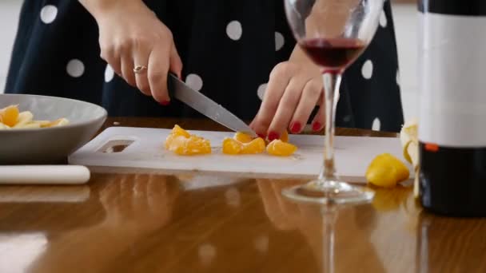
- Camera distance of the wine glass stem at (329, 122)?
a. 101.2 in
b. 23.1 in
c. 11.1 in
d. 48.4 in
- d. 48.4 in
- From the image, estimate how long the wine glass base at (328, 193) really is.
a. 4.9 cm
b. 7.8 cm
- b. 7.8 cm
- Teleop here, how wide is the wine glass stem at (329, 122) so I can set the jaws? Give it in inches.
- 0.3 in
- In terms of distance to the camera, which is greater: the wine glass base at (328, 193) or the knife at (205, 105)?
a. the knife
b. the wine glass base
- a. the knife
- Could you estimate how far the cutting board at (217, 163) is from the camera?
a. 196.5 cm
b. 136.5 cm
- b. 136.5 cm
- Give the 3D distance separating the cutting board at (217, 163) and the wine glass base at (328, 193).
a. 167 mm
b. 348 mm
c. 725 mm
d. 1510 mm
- a. 167 mm
